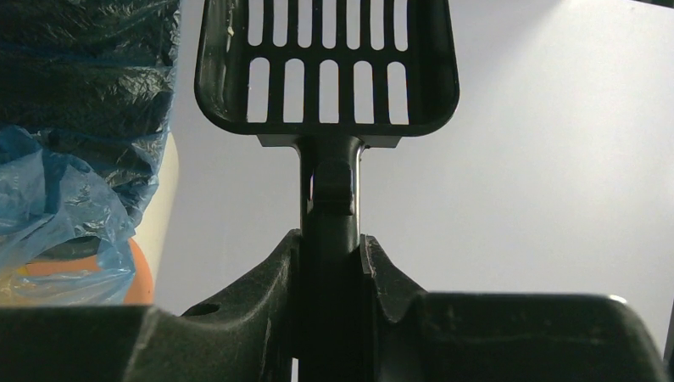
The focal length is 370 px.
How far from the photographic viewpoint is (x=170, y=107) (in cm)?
24.0

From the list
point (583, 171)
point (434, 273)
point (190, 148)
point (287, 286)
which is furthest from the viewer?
point (583, 171)

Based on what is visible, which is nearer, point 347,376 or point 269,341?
point 269,341

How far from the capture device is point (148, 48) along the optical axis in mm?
235

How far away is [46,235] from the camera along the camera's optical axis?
9.1 cm

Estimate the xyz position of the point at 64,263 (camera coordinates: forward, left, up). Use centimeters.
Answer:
(10.3, 7.5, -2.0)

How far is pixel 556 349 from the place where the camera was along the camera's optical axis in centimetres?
3.1

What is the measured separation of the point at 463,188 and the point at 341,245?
1.794ft

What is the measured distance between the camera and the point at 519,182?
2.117 ft

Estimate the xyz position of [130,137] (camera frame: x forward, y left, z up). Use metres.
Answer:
(0.210, 0.116, 0.030)

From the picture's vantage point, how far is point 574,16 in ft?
2.16

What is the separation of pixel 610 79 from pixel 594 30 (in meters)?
0.10

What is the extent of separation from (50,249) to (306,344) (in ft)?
0.24

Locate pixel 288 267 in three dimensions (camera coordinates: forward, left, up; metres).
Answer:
(0.114, 0.015, -0.024)

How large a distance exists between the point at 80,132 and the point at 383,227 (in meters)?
0.46

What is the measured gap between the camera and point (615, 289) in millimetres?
701

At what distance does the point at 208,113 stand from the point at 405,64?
0.09 meters

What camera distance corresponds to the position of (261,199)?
0.56 meters

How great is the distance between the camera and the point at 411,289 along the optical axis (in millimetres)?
86

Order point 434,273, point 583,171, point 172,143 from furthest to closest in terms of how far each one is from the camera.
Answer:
1. point 583,171
2. point 434,273
3. point 172,143

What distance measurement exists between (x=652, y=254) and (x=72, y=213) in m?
0.95

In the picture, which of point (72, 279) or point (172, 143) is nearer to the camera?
point (72, 279)
